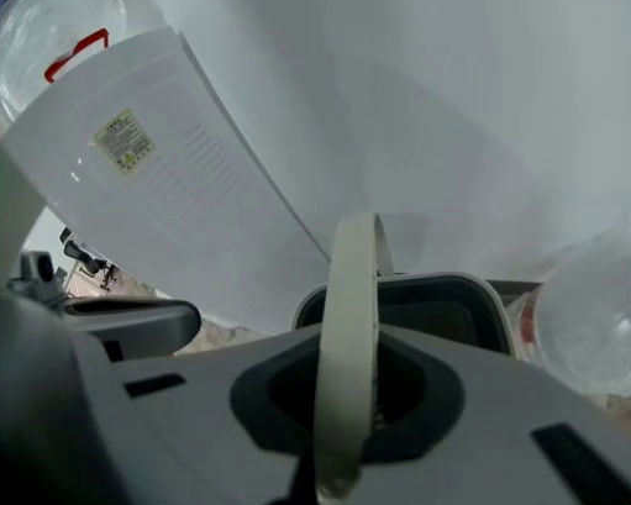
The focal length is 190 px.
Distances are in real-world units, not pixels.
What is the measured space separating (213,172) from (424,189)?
350 millimetres

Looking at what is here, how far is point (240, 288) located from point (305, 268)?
0.699 ft

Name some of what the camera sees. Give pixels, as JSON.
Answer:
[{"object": "handle strap", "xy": [351, 310]}, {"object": "tub", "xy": [456, 310]}]

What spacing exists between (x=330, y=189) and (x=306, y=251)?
232 millimetres

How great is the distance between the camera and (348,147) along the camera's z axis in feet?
0.819

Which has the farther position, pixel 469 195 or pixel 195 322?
pixel 469 195

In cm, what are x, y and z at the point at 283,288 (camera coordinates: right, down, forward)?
(-8.2, 9.1, 47.9)

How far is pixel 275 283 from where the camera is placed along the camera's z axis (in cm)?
45.6

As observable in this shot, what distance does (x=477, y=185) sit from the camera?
20.3cm

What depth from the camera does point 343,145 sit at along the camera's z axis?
0.817 ft

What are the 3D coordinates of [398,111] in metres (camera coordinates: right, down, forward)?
(0.096, -0.173, 0.174)

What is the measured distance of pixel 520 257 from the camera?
0.274 meters

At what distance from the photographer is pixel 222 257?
1.081 feet

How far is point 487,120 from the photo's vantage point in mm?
126

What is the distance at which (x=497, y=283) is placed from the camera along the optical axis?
1.289 feet

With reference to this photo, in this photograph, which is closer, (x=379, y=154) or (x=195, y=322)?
(x=195, y=322)

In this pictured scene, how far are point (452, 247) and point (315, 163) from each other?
347 millimetres

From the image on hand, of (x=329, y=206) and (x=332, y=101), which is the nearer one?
(x=332, y=101)
